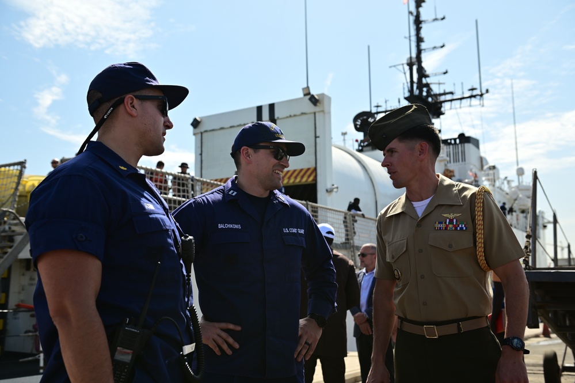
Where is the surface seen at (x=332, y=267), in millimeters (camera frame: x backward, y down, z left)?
(-3211, 478, -283)

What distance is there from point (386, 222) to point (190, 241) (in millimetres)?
1569

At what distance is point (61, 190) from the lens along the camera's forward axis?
1.64 meters

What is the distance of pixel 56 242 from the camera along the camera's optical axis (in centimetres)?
154

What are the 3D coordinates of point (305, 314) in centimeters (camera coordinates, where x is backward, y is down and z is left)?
(-534, 128, -19)

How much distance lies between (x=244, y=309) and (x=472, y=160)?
25110mm

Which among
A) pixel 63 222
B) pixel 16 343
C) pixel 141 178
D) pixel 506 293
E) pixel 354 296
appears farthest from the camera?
pixel 16 343

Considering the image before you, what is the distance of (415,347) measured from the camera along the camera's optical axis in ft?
9.22

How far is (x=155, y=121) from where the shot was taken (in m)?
2.05

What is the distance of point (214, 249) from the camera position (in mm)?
2836

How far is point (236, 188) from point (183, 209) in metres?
0.35

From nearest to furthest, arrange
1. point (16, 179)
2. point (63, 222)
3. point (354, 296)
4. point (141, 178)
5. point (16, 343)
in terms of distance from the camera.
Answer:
point (63, 222), point (141, 178), point (354, 296), point (16, 179), point (16, 343)

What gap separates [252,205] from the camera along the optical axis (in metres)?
3.02

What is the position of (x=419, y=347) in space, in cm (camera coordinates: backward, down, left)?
(-279, 85, -72)

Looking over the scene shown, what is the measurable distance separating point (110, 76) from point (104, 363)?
1.07 m

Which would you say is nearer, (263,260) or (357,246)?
(263,260)

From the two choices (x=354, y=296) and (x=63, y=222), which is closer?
(x=63, y=222)

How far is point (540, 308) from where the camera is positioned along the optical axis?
466cm

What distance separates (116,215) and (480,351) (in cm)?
197

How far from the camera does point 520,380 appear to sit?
8.00 ft

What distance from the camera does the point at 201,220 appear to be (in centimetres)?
291

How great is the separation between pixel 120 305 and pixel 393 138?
1.94 metres

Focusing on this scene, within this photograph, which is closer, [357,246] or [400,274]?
[400,274]
